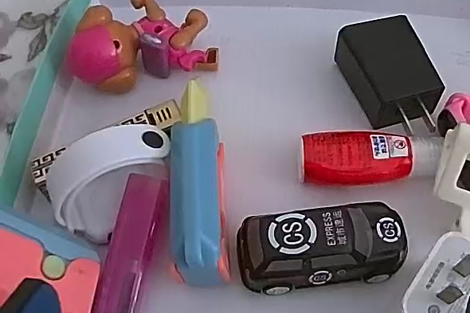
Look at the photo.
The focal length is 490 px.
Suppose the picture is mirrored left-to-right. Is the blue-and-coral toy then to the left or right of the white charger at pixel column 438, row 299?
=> right
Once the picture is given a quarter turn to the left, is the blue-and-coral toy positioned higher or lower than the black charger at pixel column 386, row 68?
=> lower
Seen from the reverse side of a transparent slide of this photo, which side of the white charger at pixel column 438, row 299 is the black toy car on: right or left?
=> right
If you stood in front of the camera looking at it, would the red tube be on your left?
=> yes
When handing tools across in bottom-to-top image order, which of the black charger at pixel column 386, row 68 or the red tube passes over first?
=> the red tube
